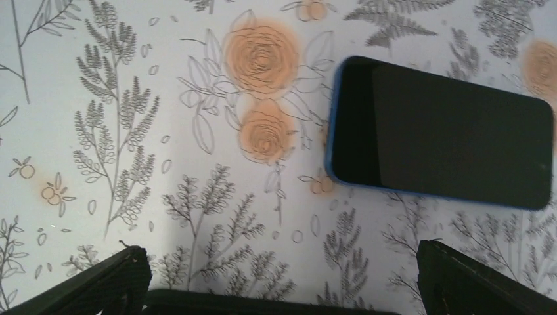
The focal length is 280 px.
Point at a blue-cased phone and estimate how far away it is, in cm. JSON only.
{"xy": [439, 134], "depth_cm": 16.1}
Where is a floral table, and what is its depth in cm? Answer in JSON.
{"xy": [98, 98], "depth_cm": 13.1}
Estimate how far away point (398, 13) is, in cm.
16.9
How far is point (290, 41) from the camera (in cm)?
15.3
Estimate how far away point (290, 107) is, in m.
0.151
